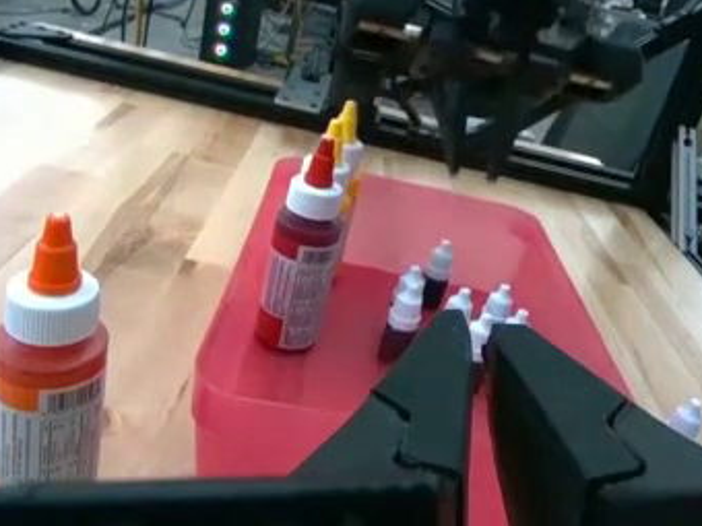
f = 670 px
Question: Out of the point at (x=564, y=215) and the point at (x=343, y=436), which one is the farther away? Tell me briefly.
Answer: Farther: the point at (x=564, y=215)

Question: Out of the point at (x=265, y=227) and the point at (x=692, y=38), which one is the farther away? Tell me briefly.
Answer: Farther: the point at (x=692, y=38)

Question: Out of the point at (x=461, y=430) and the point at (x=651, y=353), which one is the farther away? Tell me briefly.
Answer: Farther: the point at (x=651, y=353)

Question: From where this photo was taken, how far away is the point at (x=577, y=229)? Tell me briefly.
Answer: Its depth is about 673 mm.

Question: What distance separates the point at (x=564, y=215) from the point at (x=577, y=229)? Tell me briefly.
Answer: The distance is about 31 mm.

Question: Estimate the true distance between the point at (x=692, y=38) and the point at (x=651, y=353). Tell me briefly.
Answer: Close to 437 mm.

